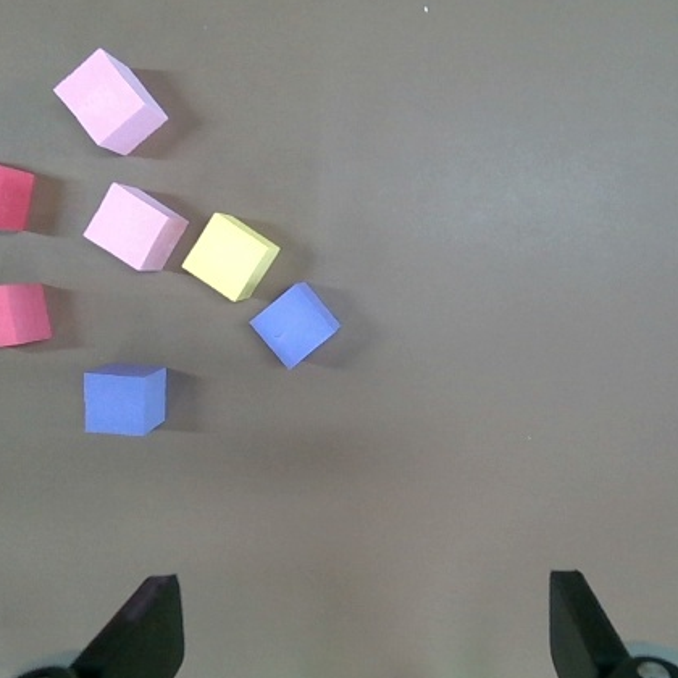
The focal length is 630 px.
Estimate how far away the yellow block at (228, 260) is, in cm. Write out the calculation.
Physical size ≈ 6.7 cm
Edges: (212, 285), (250, 227)
Size in pixels = √((250 − 212)² + (285 − 227)²) = 69 px
Distance = focal length × physical size / size in pixels = 630 × 6.7 / 69 = 61.2 cm
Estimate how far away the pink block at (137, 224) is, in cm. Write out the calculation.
Physical size ≈ 6.5 cm
Edges: (118, 256), (154, 199)
Size in pixels = √((154 − 118)² + (256 − 199)²) = 67 px
Distance = focal length × physical size / size in pixels = 630 × 6.5 / 67 = 61.1 cm
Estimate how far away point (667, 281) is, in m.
0.657
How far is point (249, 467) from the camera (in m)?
0.689
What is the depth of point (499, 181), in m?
0.641
